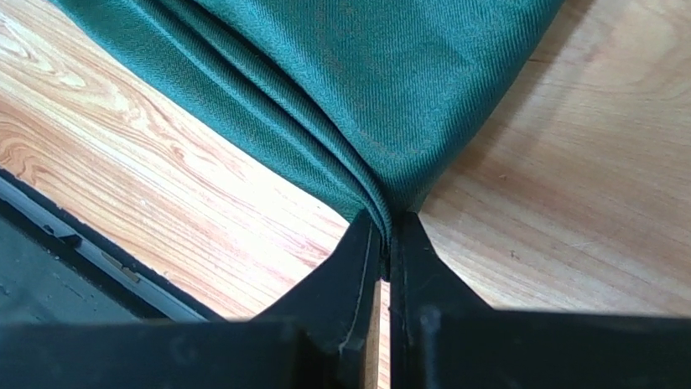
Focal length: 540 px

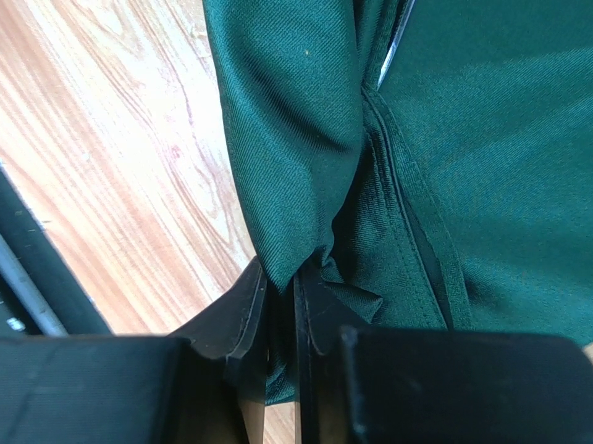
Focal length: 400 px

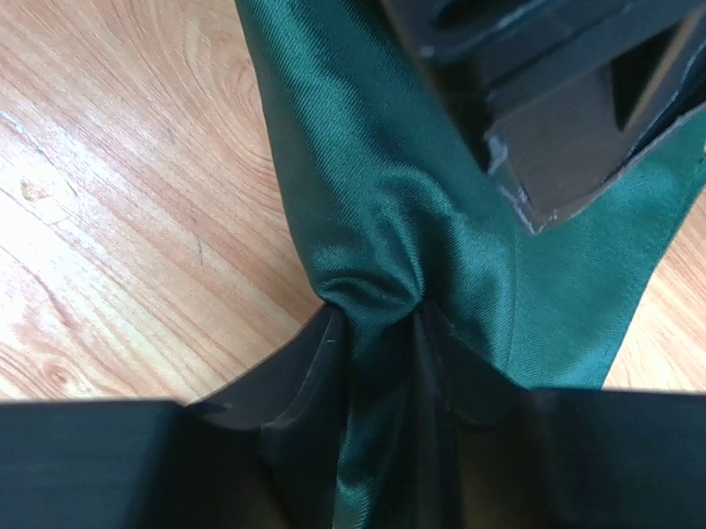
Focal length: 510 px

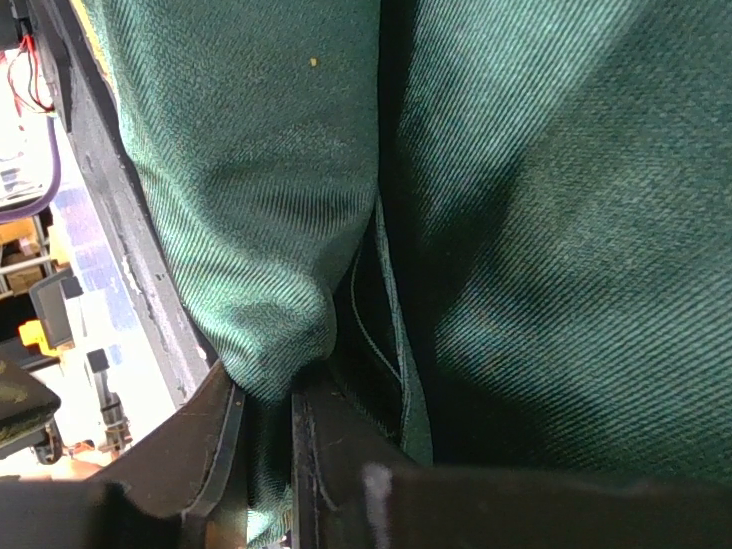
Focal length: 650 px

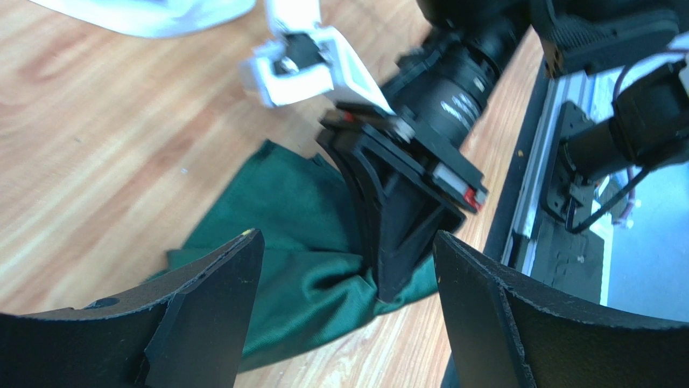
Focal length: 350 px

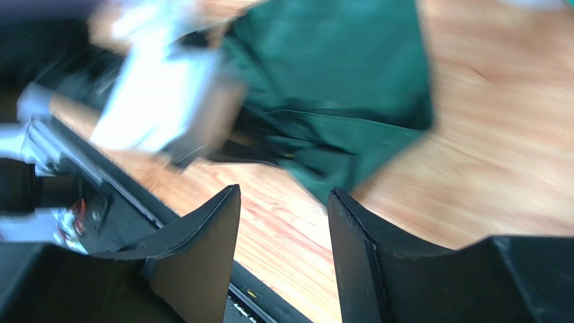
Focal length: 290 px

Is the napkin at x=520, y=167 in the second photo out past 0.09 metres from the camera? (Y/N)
Y
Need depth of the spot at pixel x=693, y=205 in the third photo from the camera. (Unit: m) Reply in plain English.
About 0.189 metres from the camera.
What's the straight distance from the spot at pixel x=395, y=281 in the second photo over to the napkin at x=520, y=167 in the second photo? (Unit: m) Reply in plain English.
0.063 metres
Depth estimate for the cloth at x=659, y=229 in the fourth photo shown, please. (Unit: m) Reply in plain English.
I'd estimate 0.074 metres.
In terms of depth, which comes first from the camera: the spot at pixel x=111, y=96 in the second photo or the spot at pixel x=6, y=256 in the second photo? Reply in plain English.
The nearer one is the spot at pixel x=111, y=96 in the second photo.
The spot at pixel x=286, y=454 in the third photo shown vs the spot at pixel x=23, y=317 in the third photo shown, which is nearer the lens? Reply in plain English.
the spot at pixel x=286, y=454 in the third photo shown
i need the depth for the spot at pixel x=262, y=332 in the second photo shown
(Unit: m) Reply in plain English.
Looks like 0.101 metres.
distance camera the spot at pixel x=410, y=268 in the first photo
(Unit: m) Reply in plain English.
0.099 metres from the camera.
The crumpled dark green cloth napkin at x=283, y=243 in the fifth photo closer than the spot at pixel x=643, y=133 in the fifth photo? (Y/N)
Y
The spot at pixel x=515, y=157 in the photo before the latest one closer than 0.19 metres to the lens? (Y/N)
N
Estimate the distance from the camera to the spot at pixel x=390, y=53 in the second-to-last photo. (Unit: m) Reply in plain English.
0.377 metres, roughly.
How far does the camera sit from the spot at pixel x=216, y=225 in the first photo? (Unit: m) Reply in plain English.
Depth: 0.217 metres.
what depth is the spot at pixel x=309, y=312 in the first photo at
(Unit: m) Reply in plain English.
0.081 metres from the camera.
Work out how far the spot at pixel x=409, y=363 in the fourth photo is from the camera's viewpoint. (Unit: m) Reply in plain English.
Around 0.119 metres.
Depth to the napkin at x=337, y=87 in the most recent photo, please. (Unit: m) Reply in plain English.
0.278 metres.
